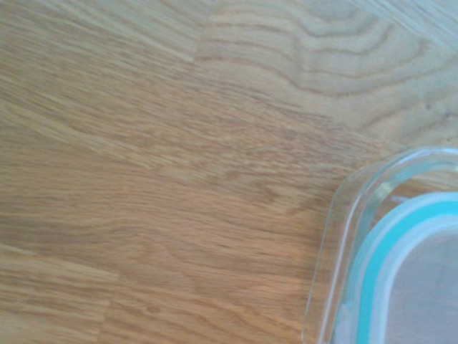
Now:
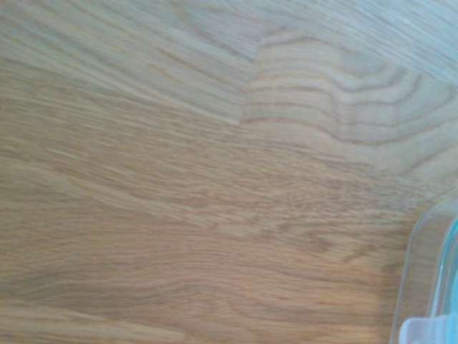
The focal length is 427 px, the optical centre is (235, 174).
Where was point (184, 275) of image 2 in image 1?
[124, 215]
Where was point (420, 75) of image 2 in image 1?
[391, 26]
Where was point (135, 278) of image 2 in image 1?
[71, 214]
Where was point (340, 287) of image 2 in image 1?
[284, 238]
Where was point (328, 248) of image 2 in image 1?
[274, 199]
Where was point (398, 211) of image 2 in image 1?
[351, 167]
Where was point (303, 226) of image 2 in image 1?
[252, 175]
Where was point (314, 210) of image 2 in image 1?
[265, 159]
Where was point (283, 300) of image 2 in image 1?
[225, 247]
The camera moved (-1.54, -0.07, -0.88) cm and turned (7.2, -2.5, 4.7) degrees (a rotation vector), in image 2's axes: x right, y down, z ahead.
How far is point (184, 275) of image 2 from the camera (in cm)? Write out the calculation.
Same point in image 1: (124, 215)
Lens distortion: small
With the camera's turn undone = (124, 215) rotated by (-7.2, 2.5, -4.7) degrees = (147, 278)
Disparity in x = 147 - 184 = -37 px
Pixels from centre = 147 - 235 = -88 px
Depth = (focal length * move right - pixels from centre * move ahead) / disparity = (427 * (-1.54) - (-88) * (-0.88)) / (-37) = (-657.58 - 77.44) / (-37) = -735.02 / (-37) = 19.9 cm
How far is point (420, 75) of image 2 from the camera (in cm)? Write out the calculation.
Same point in image 1: (391, 26)
Lens distortion: small
With the camera's turn undone = (391, 26) rotated by (-7.2, 2.5, -4.7) degrees = (396, 69)
Disparity in x = 396 - 420 = -24 px
Pixels from centre = 396 - 235 = 161 px
Depth = (focal length * move right - pixels from centre * move ahead) / disparity = (427 * (-1.54) - 161 * (-0.88)) / (-24) = (-657.58 - (-141.68)) / (-24) = -515.9 / (-24) = 21.5 cm
